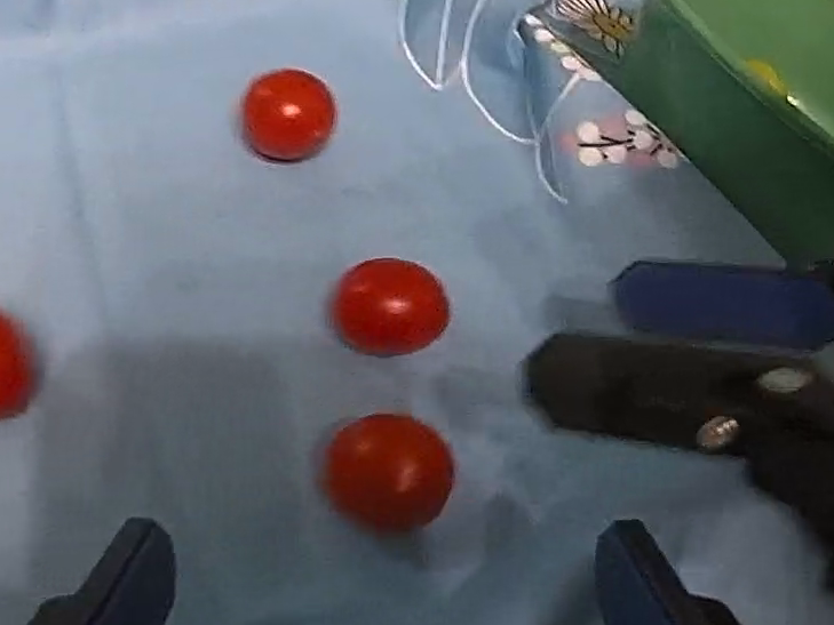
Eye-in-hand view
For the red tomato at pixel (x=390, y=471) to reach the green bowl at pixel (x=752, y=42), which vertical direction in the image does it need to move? up
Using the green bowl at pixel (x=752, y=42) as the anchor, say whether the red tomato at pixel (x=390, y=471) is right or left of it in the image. left
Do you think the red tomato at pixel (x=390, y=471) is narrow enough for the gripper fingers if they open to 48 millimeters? yes
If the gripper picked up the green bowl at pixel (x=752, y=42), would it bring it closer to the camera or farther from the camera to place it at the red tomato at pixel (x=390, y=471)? closer
